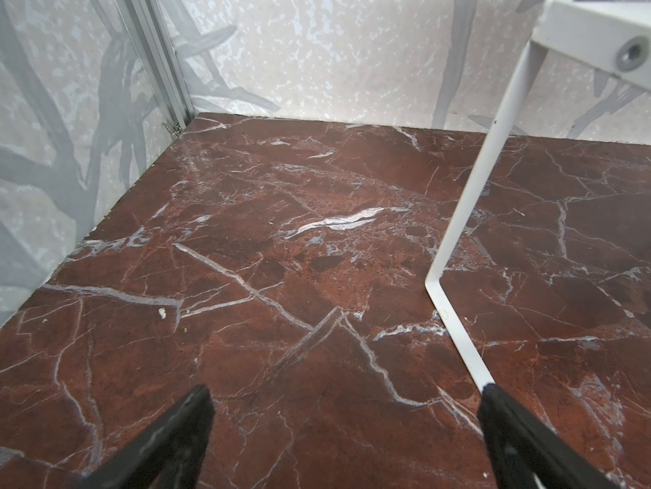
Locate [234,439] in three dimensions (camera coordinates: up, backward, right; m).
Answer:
(-0.098, -0.153, -0.048)

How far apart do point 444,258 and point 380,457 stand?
0.118 meters

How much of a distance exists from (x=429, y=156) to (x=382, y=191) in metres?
0.093

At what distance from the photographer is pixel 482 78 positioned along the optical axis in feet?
1.176

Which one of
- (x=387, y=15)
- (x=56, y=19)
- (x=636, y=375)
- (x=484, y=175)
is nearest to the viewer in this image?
(x=484, y=175)

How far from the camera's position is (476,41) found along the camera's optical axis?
1.094 ft

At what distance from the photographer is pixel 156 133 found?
0.413 meters

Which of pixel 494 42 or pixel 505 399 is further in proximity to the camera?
pixel 494 42

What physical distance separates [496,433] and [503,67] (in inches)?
16.75

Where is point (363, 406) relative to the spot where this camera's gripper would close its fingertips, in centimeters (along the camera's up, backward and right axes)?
(-3.8, -6.6, 1.6)

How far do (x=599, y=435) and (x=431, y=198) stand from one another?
0.666 feet

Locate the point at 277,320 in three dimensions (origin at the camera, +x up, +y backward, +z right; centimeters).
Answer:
(-5.0, -19.6, -3.3)

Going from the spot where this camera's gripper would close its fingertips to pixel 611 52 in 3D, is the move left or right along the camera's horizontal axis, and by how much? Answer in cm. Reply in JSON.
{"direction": "right", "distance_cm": 8.0}

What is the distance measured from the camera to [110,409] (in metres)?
0.165

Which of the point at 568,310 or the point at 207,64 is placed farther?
the point at 207,64

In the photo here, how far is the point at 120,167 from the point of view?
1.182ft

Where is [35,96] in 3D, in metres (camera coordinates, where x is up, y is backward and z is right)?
(0.124, -0.267, -0.259)

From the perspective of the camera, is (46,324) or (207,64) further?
(207,64)

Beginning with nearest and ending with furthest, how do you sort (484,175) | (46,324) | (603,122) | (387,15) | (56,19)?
(484,175) → (46,324) → (56,19) → (387,15) → (603,122)

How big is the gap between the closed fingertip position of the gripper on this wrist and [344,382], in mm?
80

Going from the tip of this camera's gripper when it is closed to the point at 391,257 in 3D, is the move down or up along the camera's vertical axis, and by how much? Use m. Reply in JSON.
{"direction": "up", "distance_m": 0.040}

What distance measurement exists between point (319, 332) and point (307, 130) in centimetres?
27.1

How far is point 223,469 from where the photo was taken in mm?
145

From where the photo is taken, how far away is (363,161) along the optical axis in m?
0.323

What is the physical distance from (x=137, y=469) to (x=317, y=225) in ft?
0.668

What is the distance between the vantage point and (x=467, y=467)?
0.456 feet

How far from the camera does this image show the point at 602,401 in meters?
0.154
